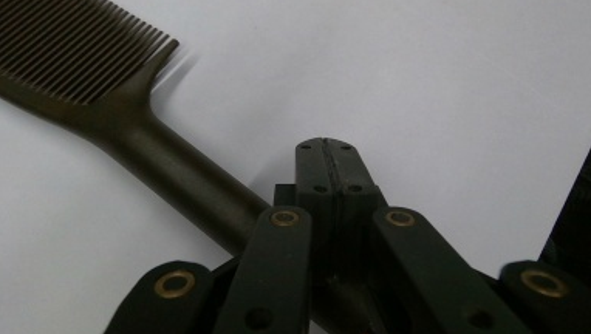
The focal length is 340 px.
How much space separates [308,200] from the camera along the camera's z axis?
8.1cm

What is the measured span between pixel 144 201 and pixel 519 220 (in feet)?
0.436

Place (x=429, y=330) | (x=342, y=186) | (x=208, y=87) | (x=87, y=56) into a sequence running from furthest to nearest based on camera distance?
1. (x=208, y=87)
2. (x=87, y=56)
3. (x=342, y=186)
4. (x=429, y=330)

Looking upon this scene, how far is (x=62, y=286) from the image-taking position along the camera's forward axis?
0.345 feet

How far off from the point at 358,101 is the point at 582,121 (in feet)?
0.303

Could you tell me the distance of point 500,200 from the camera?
0.401ft

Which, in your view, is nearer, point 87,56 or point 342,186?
point 342,186

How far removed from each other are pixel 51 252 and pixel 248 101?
8.1 cm

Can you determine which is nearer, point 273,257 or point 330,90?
point 273,257

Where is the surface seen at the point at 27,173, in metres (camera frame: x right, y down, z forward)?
(-0.090, 0.002, 0.112)

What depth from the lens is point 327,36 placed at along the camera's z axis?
0.134 meters

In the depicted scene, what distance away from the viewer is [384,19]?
0.454ft

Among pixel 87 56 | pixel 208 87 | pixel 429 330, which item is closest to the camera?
pixel 429 330

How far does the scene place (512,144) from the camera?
0.128 m

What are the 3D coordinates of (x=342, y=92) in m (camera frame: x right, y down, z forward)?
(0.018, -0.029, 0.129)

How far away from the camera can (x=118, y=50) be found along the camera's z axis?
0.108 m

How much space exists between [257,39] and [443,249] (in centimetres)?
10.4

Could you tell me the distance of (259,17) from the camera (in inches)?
5.28

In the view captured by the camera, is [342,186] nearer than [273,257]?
No

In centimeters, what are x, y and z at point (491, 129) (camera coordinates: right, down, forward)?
(7.6, -1.5, 12.9)

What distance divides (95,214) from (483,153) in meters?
0.140

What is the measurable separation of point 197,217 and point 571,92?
154 millimetres

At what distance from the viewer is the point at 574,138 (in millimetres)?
131
